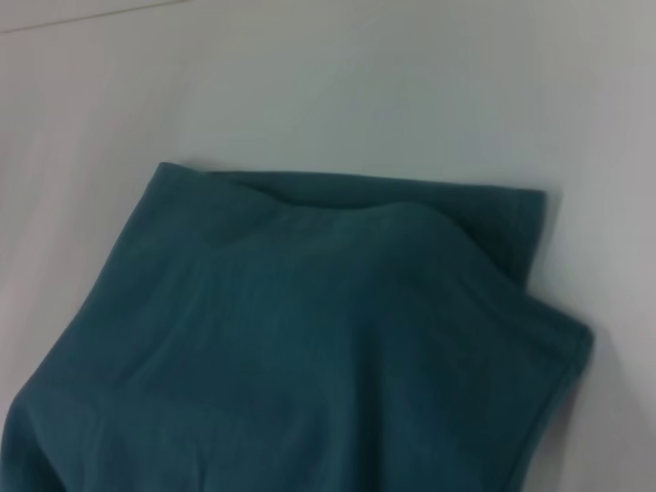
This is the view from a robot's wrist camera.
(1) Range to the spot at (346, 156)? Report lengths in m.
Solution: The depth is 0.334 m.
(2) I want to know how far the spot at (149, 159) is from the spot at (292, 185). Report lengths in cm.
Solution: Looks like 13.6 cm.
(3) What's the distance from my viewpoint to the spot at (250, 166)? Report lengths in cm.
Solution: About 37.1 cm.
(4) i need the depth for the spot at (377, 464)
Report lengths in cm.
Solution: I'd estimate 23.2 cm.
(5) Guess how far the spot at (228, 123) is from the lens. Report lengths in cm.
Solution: The depth is 39.4 cm.
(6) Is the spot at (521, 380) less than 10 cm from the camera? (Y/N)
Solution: N
